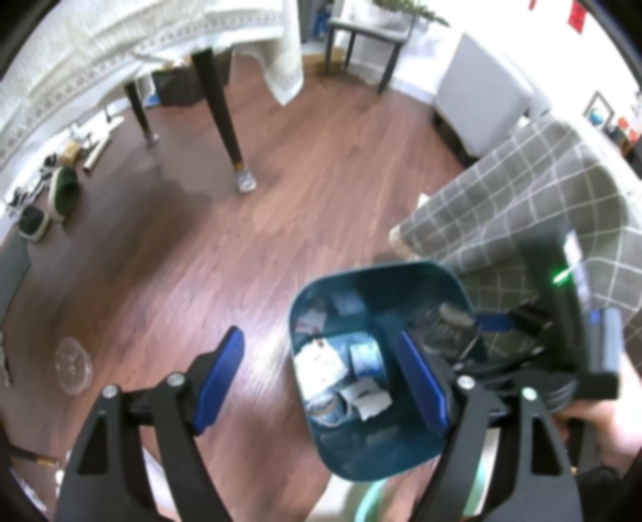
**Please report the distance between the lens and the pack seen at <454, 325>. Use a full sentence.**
From the lens, the pack seen at <454, 325> is about 7.8 inches away.

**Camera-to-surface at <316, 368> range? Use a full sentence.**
Along the camera's viewing axis, the surface at <316, 368> is 17.9 inches out.

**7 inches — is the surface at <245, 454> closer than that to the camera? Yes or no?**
No

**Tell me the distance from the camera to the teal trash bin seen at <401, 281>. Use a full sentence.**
The teal trash bin seen at <401, 281> lies at roughly 12.6 inches from the camera.

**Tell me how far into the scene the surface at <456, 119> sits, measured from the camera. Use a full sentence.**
The z-distance from the camera to the surface at <456, 119> is 34.1 inches.

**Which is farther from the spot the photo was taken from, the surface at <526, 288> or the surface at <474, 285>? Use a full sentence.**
Of the surface at <526, 288> and the surface at <474, 285>, the more remote from the camera is the surface at <474, 285>.

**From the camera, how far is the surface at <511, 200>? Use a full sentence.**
The range from the camera to the surface at <511, 200> is 9.7 inches.

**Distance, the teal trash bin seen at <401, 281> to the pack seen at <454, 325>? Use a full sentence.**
The actual distance between the teal trash bin seen at <401, 281> and the pack seen at <454, 325> is close to 5.0 inches.

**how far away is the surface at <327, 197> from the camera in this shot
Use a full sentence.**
The estimated depth of the surface at <327, 197> from the camera is 27.3 inches.

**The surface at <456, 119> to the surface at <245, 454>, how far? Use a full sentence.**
The direct distance between the surface at <456, 119> and the surface at <245, 454> works out to 55.1 inches.

